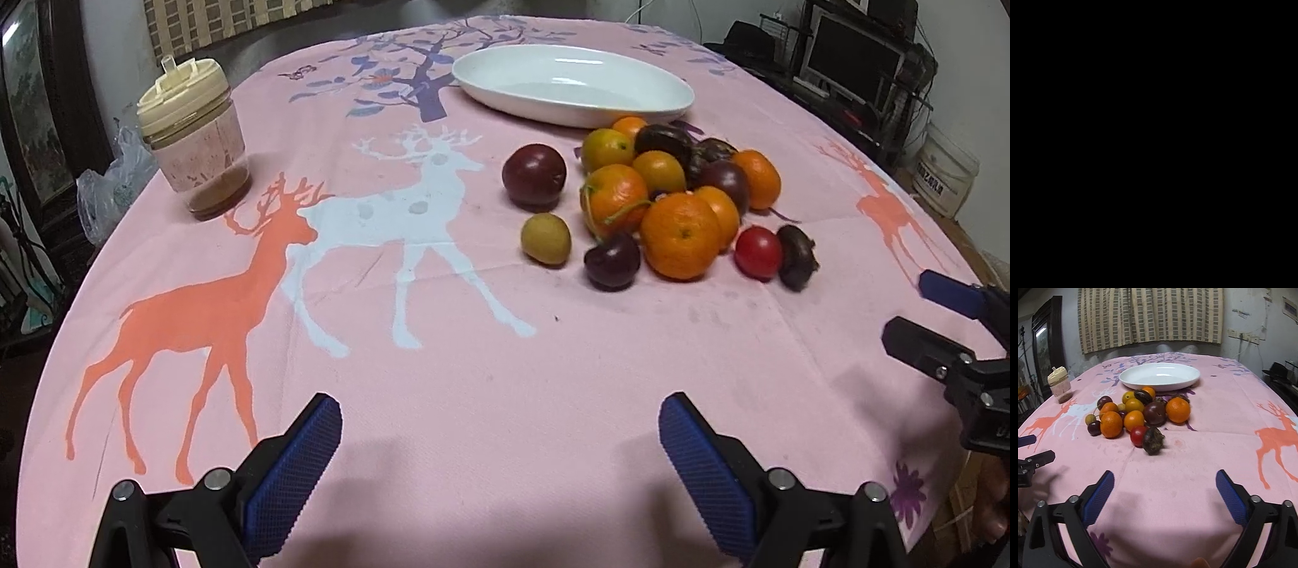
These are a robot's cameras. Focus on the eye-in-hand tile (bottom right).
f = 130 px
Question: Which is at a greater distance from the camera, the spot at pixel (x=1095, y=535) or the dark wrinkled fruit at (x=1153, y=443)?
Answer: It's the dark wrinkled fruit at (x=1153, y=443).

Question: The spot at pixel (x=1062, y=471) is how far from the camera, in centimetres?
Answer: Roughly 17.0 centimetres from the viewpoint.

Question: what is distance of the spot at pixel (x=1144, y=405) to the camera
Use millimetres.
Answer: Maybe 261 millimetres.

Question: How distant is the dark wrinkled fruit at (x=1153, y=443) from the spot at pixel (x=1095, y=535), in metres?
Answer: That's roughly 0.139 metres.

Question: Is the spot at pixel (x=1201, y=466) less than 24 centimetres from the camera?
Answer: yes

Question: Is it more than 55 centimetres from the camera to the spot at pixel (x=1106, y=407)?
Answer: no

